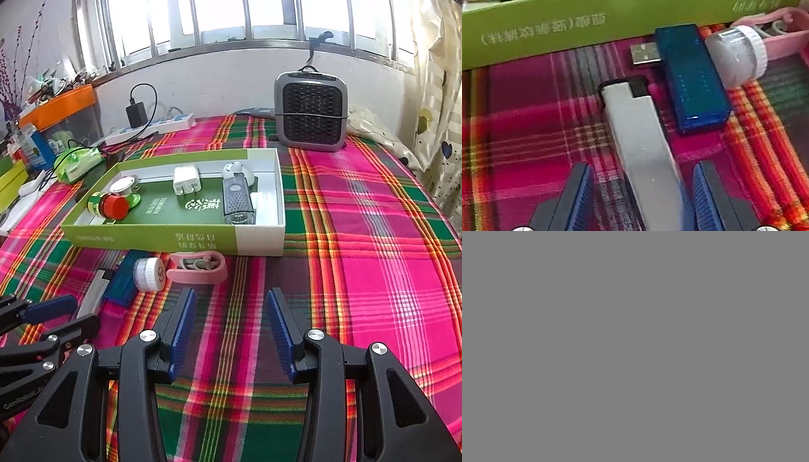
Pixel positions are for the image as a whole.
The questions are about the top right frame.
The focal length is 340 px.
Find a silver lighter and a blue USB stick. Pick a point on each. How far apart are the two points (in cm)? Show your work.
Silver lighter: pixel (645, 158), depth ≈ 12.5 cm
Blue USB stick: pixel (692, 78), depth ≈ 14.4 cm
Difference in the image plane ≈ 3.6 cm
Depth difference = 14.4 − 12.5 = 1.9 cm
Straight-line distance = √(difference in the image plane² + depth difference²) = √(3.6² + 1.9²) = 4.1 cm
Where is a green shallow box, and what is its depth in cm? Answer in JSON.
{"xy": [619, 26], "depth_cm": 16.2}
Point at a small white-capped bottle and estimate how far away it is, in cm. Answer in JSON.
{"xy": [738, 53], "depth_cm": 14.2}
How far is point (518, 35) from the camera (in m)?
0.147
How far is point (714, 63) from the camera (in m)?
0.150
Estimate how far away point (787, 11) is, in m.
0.172
